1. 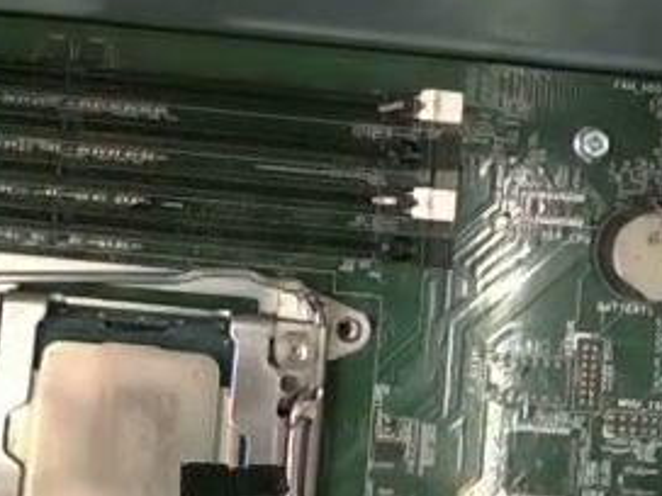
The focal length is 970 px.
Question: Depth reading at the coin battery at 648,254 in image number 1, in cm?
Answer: Approx. 23cm.

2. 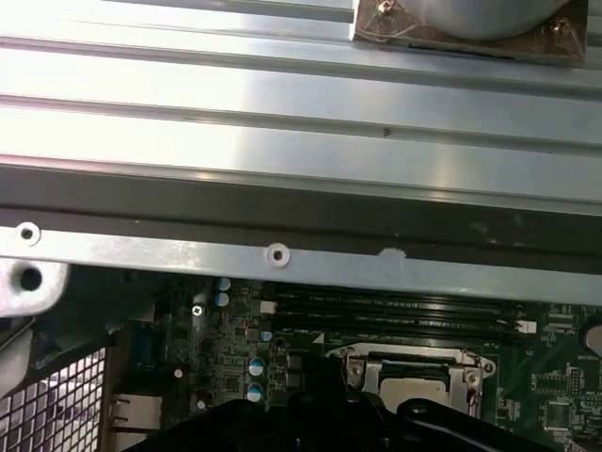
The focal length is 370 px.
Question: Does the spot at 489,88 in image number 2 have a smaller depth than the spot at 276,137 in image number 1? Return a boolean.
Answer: False

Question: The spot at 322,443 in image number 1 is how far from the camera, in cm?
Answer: Approx. 22cm.

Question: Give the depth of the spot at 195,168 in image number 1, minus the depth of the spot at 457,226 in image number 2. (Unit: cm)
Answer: 14cm.

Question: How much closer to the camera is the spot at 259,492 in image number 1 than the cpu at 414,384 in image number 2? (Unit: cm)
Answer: 7cm.

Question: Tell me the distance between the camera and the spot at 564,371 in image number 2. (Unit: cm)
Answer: Approx. 22cm.

